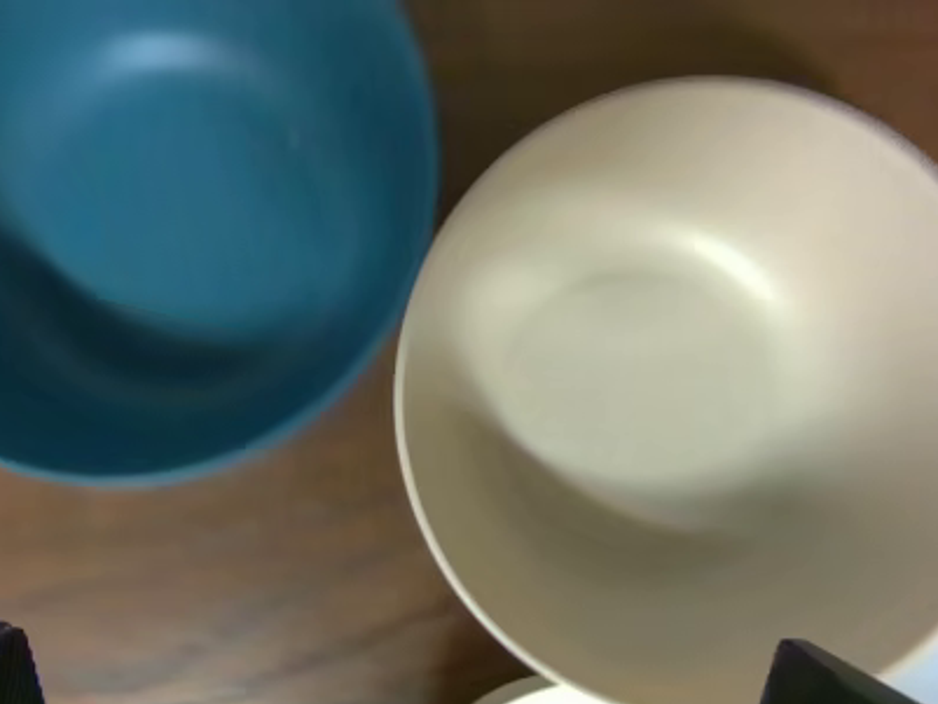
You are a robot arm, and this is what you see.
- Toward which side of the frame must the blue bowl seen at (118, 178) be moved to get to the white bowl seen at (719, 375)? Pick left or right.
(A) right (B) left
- (A)
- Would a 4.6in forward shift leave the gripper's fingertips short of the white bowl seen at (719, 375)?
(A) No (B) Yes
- (B)
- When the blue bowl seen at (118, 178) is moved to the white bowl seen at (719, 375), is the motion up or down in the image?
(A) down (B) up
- (A)
